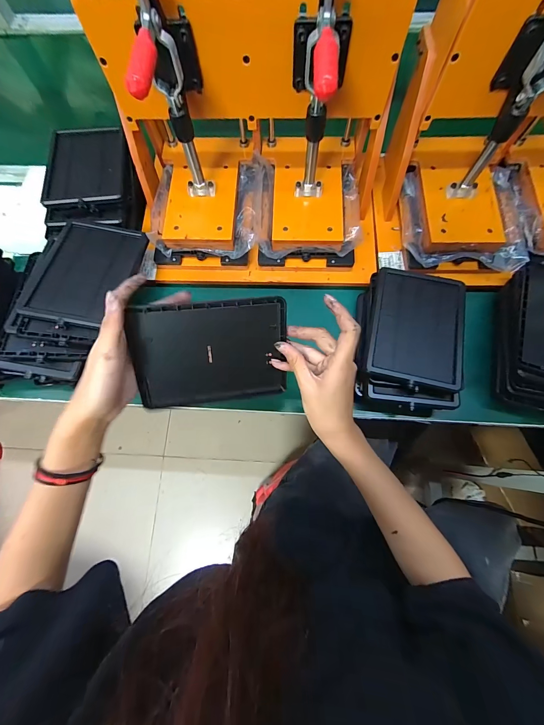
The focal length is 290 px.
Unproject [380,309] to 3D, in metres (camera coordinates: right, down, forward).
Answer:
(0.146, -0.071, 0.397)

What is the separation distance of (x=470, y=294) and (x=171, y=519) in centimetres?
112.6

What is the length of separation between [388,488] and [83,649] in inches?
11.77

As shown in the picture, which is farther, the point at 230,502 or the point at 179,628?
the point at 230,502

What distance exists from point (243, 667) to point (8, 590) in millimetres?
241

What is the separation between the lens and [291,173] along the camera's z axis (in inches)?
17.76

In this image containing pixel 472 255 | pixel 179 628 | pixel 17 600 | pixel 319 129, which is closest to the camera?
pixel 179 628

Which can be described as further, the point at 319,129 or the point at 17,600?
the point at 319,129

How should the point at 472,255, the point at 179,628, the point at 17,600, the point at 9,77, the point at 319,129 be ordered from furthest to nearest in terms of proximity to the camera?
the point at 9,77 → the point at 472,255 → the point at 319,129 → the point at 17,600 → the point at 179,628

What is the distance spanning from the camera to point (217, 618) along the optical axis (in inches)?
8.02

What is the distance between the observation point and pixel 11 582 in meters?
0.27

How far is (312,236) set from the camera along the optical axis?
0.42 metres

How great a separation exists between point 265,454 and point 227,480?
17.4 centimetres

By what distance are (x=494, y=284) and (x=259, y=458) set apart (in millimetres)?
918

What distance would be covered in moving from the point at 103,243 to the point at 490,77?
0.51 metres

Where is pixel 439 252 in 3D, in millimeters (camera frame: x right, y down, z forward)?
(244, -161, 429)

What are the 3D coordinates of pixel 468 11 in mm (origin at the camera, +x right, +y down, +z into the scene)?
(187, -335, 281)

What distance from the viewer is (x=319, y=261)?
445 mm

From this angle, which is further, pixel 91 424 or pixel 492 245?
pixel 492 245

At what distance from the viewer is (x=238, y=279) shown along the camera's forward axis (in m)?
0.46

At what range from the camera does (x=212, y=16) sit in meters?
0.29

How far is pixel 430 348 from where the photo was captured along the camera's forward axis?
38.1 centimetres

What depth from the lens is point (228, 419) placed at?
1.16 meters
